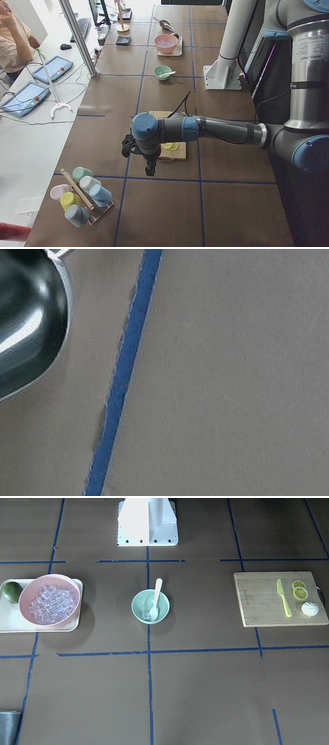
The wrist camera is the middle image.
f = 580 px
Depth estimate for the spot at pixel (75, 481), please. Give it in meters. Approximately 0.347 meters.
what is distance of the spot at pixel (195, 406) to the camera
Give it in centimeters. Approximately 34.2 centimeters.
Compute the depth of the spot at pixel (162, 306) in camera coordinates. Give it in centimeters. Approximately 32.9 centimeters.
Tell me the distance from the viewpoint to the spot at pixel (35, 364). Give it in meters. Approximately 0.299 meters.
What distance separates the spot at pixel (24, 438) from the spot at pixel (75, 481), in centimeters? Approximately 4.0 centimeters.
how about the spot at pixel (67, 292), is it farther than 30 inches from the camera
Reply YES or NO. NO.
